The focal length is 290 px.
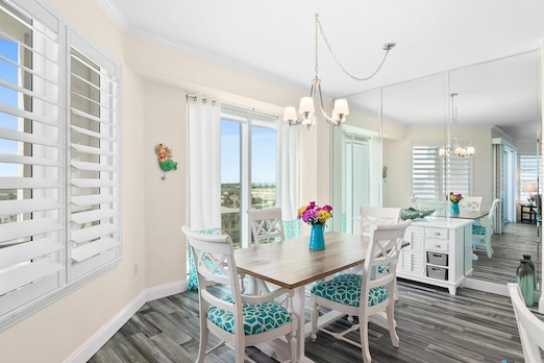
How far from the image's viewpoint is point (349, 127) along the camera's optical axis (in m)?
4.91

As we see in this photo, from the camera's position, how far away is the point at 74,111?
198cm

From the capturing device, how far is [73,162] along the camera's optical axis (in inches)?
76.6

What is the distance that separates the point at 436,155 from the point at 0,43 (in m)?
4.45

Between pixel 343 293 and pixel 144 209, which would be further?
pixel 144 209

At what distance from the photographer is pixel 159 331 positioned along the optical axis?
2533 millimetres

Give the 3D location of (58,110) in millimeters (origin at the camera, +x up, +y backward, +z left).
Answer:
(471, -1853, 1411)

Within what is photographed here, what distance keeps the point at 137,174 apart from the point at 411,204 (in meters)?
3.58

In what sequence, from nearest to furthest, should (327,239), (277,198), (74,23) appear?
(74,23)
(327,239)
(277,198)

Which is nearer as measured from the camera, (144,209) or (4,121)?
(4,121)

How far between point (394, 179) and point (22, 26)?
14.4 feet

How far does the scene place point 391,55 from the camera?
3.37 m

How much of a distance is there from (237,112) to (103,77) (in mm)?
1941

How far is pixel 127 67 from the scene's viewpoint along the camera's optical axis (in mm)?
2769

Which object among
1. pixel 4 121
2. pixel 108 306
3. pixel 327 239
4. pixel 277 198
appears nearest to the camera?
pixel 4 121

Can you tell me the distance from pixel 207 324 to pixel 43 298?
39.9 inches

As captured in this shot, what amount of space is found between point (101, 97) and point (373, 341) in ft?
10.2

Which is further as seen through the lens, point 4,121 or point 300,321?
point 300,321

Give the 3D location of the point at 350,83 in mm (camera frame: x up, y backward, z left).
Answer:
(1427, -4347, -1142)

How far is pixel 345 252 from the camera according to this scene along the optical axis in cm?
246

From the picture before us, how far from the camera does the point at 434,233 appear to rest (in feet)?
12.3

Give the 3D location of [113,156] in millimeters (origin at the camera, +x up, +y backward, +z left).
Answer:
(215, -2483, 1401)

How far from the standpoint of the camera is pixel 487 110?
12.7 ft
